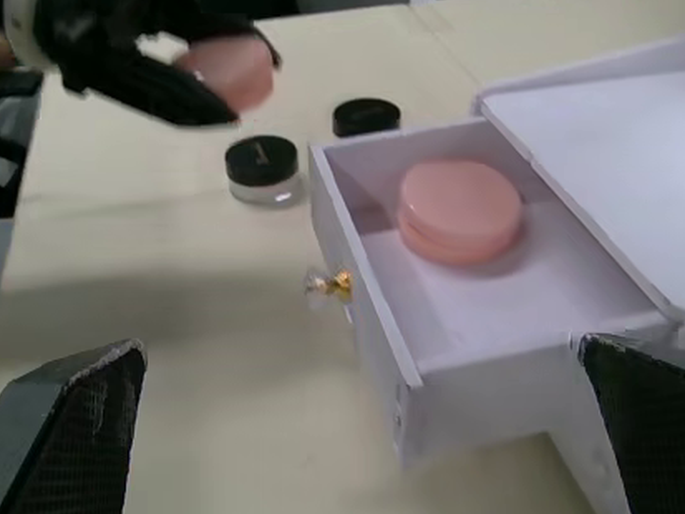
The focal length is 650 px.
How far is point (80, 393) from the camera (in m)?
0.076
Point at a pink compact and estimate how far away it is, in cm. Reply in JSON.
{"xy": [460, 206], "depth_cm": 28.3}
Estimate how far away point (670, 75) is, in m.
0.310
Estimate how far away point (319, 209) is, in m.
0.288
